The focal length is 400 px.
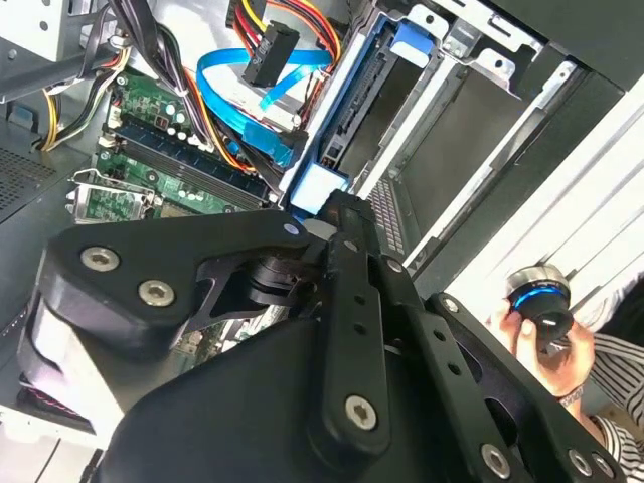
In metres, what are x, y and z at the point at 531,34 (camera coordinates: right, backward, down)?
(0.082, -0.153, -0.080)

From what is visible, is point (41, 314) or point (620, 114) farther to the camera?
point (620, 114)

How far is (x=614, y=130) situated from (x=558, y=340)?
21.3cm

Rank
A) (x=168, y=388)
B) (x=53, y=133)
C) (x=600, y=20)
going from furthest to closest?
(x=53, y=133)
(x=600, y=20)
(x=168, y=388)

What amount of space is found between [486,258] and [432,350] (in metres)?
0.37

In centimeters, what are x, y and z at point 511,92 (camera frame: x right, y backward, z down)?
(8.4, -17.3, -6.5)

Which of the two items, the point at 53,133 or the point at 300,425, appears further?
the point at 53,133

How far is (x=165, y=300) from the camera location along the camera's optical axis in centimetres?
7.0

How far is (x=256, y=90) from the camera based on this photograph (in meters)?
0.33

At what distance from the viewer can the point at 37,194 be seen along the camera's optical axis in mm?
301

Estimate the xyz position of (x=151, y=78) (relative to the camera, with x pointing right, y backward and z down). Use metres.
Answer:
(-0.137, -0.323, -0.131)

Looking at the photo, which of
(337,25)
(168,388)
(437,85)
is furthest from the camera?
(337,25)

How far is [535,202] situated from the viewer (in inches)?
15.10

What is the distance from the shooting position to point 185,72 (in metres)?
0.26

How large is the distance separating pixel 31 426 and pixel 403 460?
368 millimetres

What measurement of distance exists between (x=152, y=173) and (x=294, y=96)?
147mm

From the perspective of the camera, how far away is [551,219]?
0.39 meters

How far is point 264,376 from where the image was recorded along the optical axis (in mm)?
70

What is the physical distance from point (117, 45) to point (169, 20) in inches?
2.18

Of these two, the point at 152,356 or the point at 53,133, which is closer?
the point at 152,356

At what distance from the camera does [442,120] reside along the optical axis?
0.32 metres

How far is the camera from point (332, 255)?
107 mm
